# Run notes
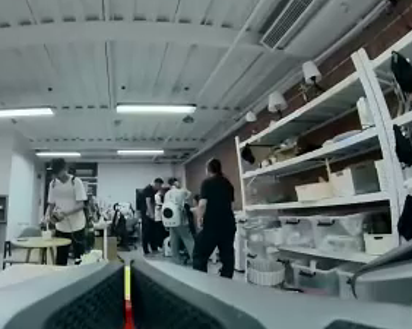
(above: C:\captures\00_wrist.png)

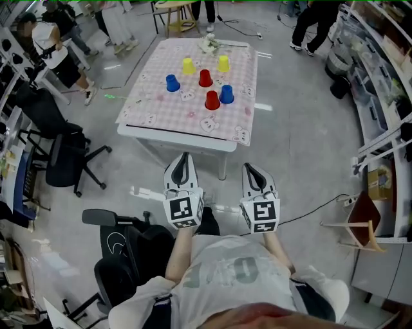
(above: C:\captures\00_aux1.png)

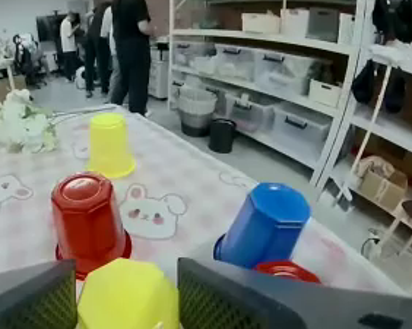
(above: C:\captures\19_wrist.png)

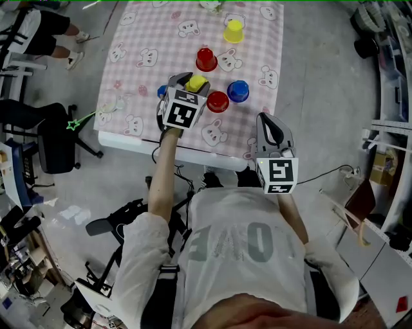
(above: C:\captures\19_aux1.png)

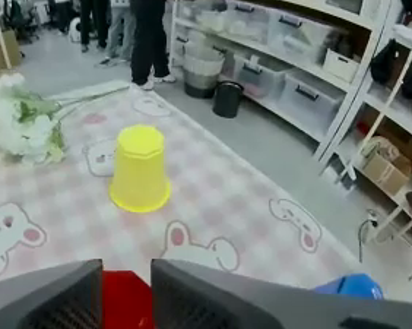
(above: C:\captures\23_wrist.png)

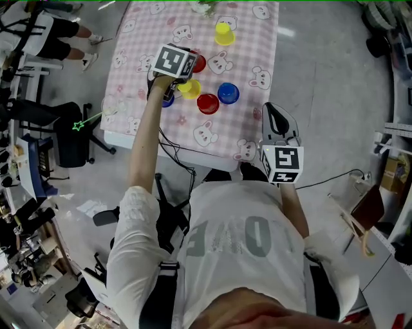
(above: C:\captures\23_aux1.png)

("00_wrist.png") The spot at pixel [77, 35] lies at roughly 171 cm from the camera.
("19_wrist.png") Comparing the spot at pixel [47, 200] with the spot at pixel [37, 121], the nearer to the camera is the spot at pixel [47, 200].
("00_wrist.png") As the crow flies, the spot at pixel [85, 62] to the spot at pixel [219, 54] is 176 cm.
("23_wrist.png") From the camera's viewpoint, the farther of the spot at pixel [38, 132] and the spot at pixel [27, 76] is the spot at pixel [27, 76].
